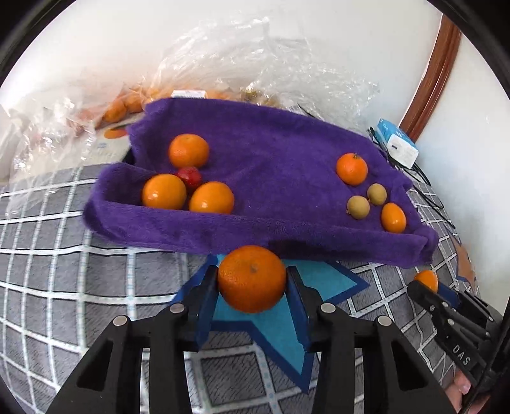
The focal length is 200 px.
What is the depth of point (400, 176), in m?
0.209
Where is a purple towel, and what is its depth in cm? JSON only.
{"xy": [277, 158], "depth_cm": 22.1}
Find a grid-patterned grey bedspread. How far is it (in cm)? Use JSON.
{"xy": [108, 283], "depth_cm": 10.8}
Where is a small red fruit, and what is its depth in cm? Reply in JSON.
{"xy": [190, 175], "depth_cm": 15.4}
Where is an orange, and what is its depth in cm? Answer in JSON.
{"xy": [250, 273], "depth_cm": 10.1}
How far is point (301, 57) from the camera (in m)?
0.264
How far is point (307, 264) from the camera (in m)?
0.152
